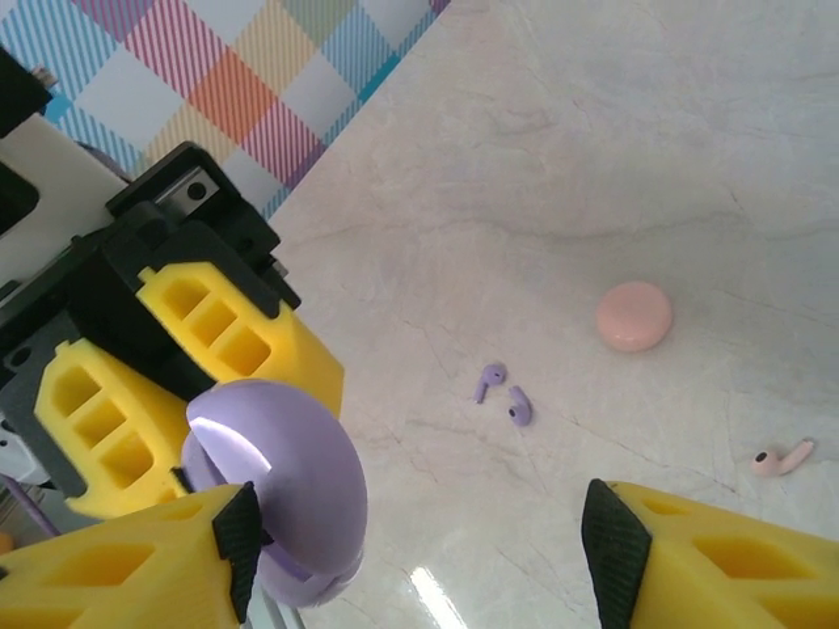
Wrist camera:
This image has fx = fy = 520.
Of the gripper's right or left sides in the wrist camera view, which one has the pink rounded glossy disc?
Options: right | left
right
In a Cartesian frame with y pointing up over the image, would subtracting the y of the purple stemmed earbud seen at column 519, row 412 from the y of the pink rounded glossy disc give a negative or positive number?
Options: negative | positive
positive
